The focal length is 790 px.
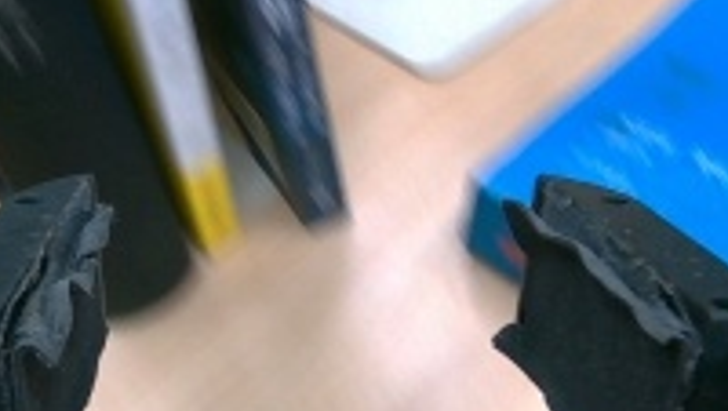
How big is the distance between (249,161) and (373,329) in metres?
0.086

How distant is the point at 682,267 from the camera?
8.7 centimetres

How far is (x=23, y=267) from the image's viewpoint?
0.264ft

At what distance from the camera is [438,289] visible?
0.814ft

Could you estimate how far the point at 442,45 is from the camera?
32.3cm

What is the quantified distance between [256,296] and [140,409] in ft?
0.168

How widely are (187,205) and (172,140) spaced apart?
28 mm

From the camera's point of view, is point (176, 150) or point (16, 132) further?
point (176, 150)

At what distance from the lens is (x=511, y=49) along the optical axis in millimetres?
321

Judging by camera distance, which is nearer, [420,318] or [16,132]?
[16,132]

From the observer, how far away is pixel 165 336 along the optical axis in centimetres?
24.3

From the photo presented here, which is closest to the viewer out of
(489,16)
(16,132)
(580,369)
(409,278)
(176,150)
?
(580,369)

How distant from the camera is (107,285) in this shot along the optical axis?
23.1 cm

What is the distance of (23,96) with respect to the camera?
18.0 centimetres

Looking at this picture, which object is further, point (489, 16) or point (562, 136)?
point (489, 16)

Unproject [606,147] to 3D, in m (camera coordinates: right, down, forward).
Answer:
(0.068, -0.016, 0.238)

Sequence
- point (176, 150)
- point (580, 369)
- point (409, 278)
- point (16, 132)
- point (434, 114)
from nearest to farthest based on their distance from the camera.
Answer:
point (580, 369), point (16, 132), point (176, 150), point (409, 278), point (434, 114)

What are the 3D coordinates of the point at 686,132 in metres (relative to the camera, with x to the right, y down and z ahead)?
(0.091, -0.020, 0.240)

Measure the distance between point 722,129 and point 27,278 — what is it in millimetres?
211

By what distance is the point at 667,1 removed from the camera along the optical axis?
0.332 metres

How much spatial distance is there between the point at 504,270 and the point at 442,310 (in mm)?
23

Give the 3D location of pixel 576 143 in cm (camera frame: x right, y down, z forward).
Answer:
(6.1, -1.7, 24.0)
